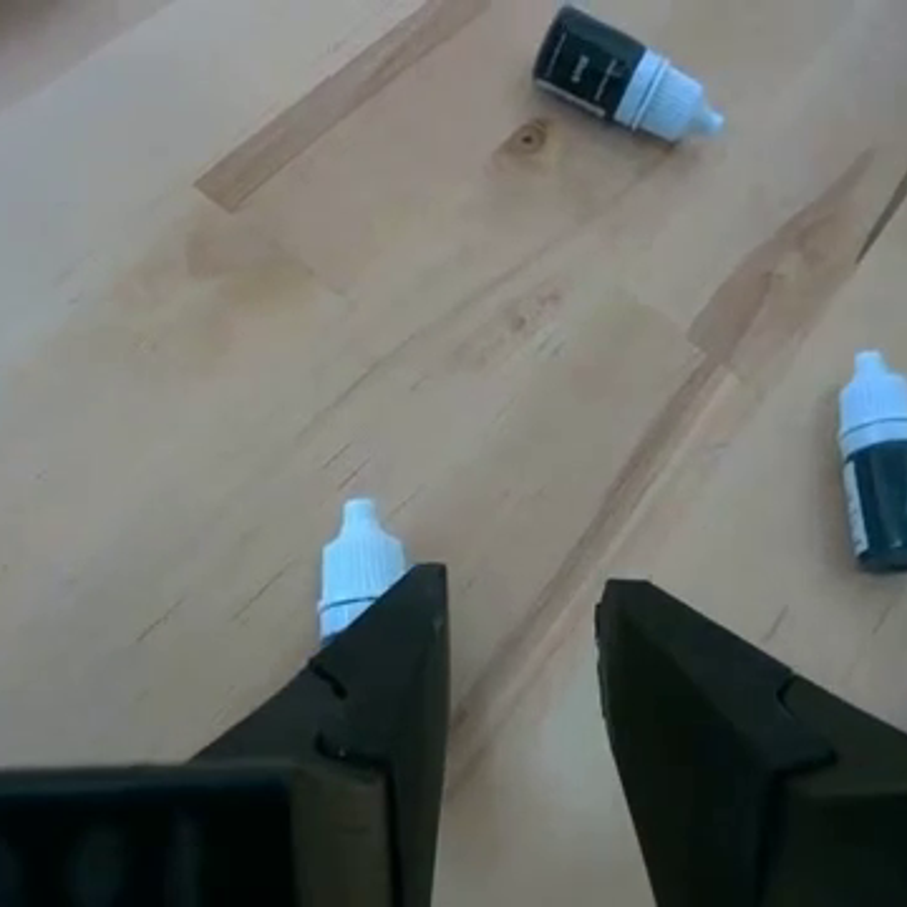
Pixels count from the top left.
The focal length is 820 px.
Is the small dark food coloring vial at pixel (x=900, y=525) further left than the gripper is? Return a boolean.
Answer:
false
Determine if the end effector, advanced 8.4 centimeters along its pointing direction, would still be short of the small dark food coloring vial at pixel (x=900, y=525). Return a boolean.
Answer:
false
